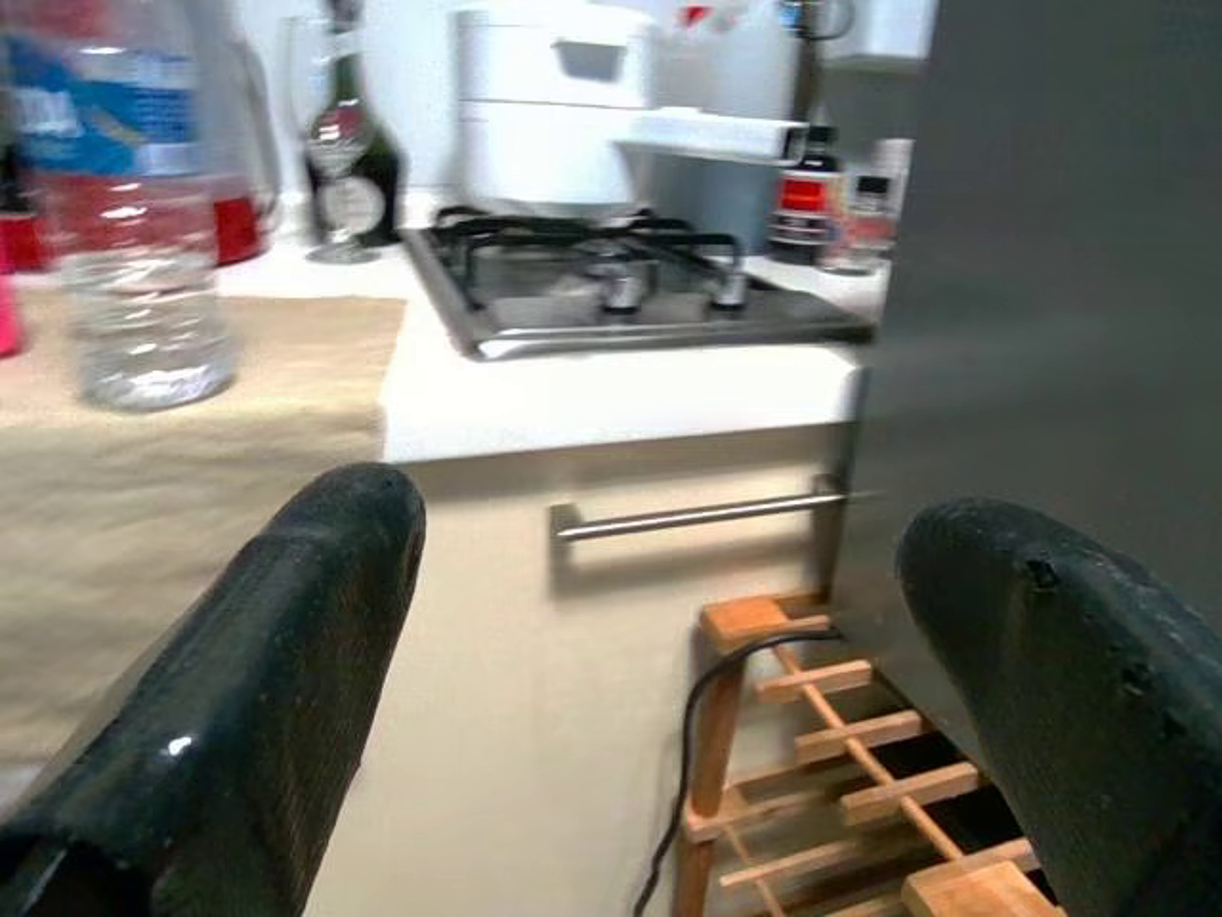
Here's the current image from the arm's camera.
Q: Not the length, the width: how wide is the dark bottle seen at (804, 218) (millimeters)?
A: 60
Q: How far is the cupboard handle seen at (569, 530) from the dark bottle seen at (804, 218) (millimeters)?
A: 517
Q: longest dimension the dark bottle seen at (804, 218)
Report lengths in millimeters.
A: 141
